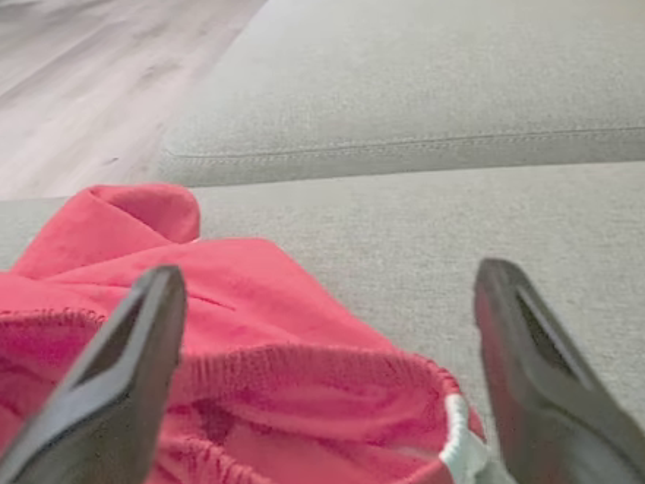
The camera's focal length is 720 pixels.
> Measure the surface at 299,404 to the surface at 256,354, straight line. Give it in inches.
Around 0.9 inches
> what depth is the surface at 98,66 at
Give it in inches.
Around 87.3 inches
> Please determine how far apart the surface at 252,399 and the surface at 332,416 are. Give it in inches.
Around 1.0 inches
> The surface at 338,285 is how far from the camera in inches?
Around 12.6 inches
> Depth to the surface at 256,354, please. Give it in inches.
Around 8.8 inches
> I'd like the distance from the camera to the surface at 299,404. Give it in inches.
Around 9.1 inches
> I'm trying to figure out if the surface at 568,141 or the surface at 332,416 is closer to the camera. Which?
The surface at 332,416
